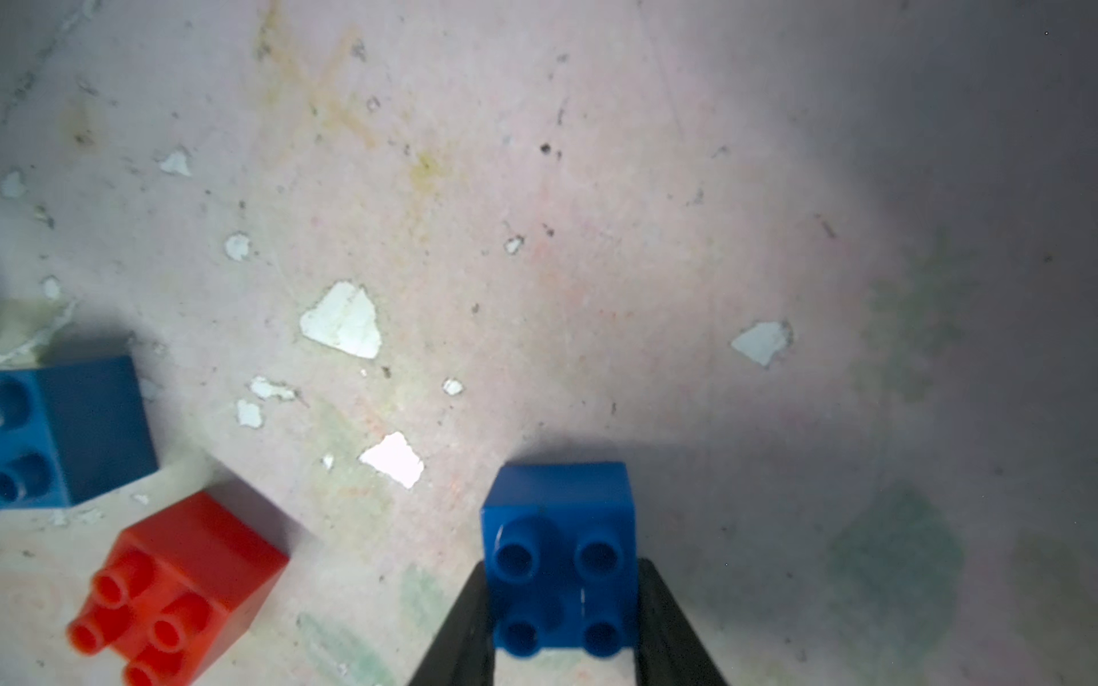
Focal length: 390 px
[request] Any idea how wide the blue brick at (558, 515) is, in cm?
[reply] 3.1cm
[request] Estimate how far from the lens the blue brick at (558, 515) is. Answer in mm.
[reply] 80mm
